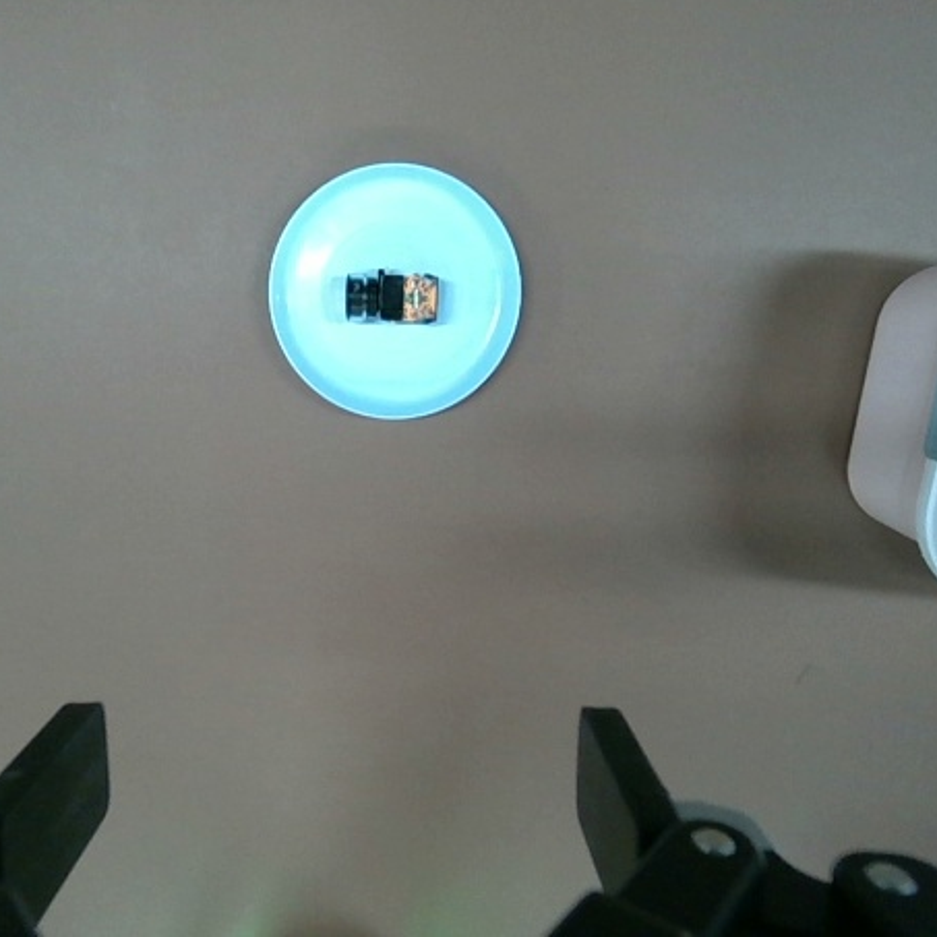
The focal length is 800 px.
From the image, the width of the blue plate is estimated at 18.5cm.
